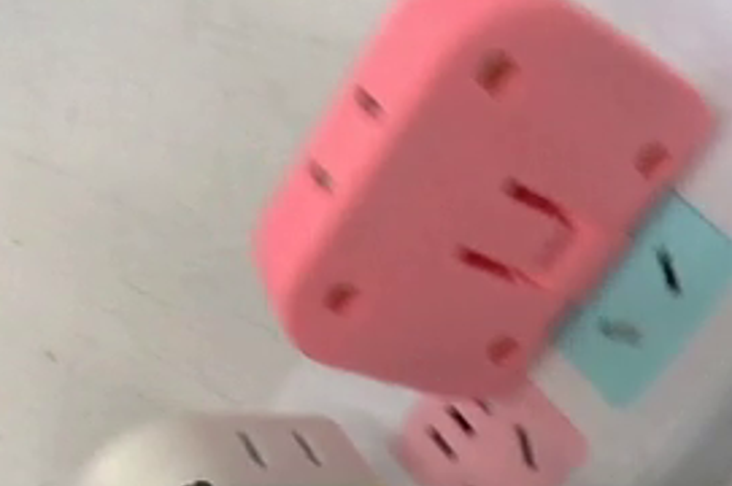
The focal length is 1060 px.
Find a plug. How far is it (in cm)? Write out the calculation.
Location: (501, 139)
Endpoints: (331, 366), (594, 16)
Apparent size = sqrt((594 - 331)**2 + (366 - 16)**2) = 438 px
Physical size ~ 6.3 cm
Distance = focal length * physical size / apparent size = 1060 * 6.3 / 438 = 15.2 cm
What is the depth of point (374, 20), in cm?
26.0
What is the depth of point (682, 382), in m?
0.18
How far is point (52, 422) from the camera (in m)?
0.35
